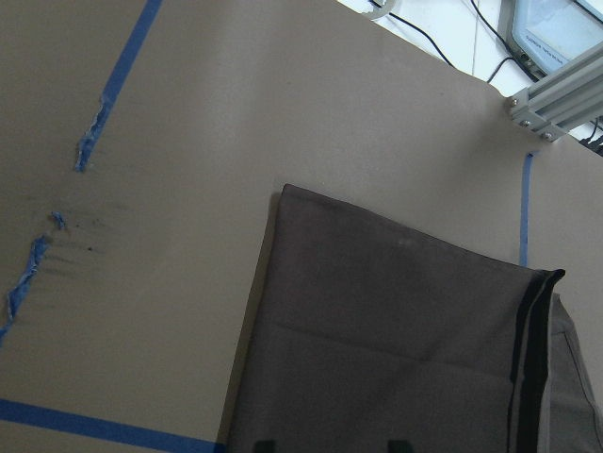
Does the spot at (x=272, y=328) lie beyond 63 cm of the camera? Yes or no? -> no
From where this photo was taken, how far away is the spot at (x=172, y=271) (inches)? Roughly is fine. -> 12 in
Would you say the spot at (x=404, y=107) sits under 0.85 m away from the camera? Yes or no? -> yes
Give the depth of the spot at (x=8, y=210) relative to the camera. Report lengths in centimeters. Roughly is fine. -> 26 cm
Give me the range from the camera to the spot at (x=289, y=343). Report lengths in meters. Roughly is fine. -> 0.31 m
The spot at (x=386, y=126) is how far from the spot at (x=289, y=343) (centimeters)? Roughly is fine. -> 22 cm
